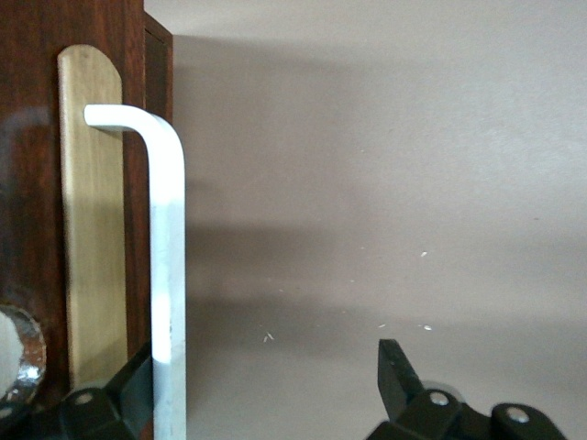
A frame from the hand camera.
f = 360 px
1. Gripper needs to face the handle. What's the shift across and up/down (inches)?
2.2 inches left and 4.1 inches up
